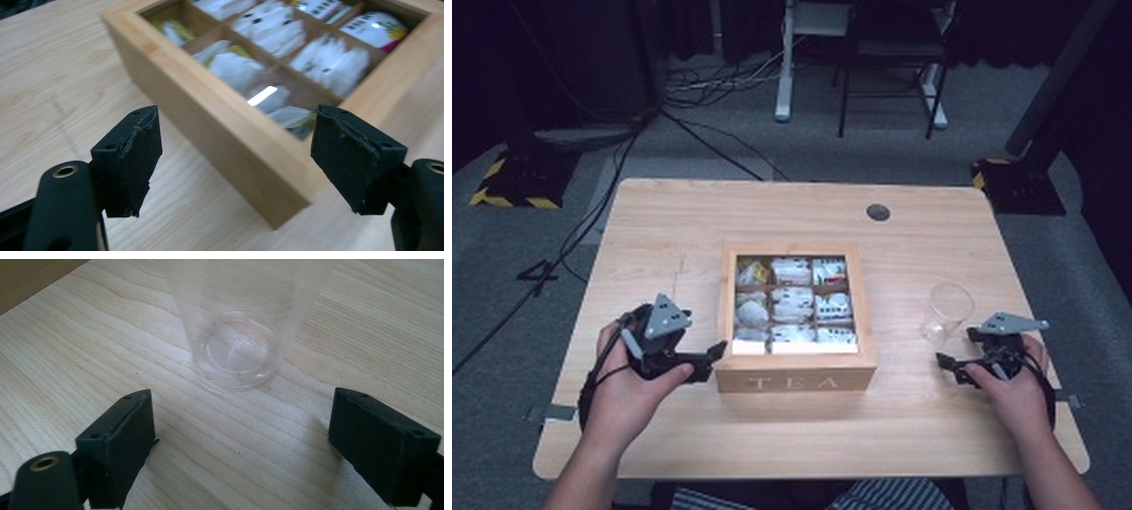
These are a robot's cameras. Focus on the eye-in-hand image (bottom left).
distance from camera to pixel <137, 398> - 8 centimetres
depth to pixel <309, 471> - 9 centimetres
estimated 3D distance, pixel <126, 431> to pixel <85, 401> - 6 centimetres
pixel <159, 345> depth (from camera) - 13 centimetres
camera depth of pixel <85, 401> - 11 centimetres
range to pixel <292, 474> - 9 centimetres
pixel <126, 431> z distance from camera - 7 centimetres
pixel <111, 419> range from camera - 7 centimetres
